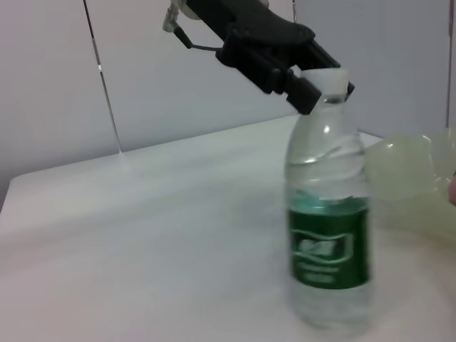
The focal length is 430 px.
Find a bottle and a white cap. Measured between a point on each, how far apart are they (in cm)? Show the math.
Bottle: at (326, 189), depth ≈ 29.7 cm
White cap: at (330, 81), depth ≈ 29.6 cm
Offset across the image ≈ 7.4 cm
Depth offset = 29.7 − 29.6 = 0.1 cm
Straight-line distance = √(offset across the image² + depth offset²) = √(7.4² + 0.1²) = 7.4 cm
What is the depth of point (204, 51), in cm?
85.7
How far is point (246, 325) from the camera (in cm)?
33.9
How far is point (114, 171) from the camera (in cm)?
74.7
